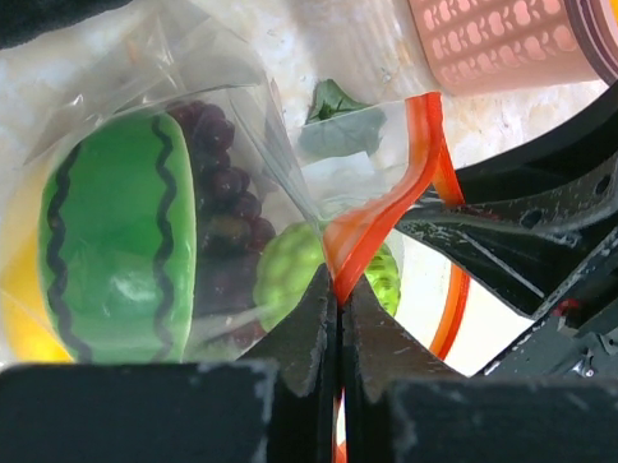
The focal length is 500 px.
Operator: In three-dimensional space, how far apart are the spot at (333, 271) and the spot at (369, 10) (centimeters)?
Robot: around 30.6 cm
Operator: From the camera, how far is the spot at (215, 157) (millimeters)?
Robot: around 250 mm
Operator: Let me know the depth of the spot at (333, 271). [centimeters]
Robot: around 12.7 cm
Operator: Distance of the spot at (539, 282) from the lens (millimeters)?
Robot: around 211 mm
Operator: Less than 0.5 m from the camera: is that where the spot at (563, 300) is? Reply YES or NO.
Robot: YES
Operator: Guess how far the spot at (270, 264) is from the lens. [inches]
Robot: around 9.8 in
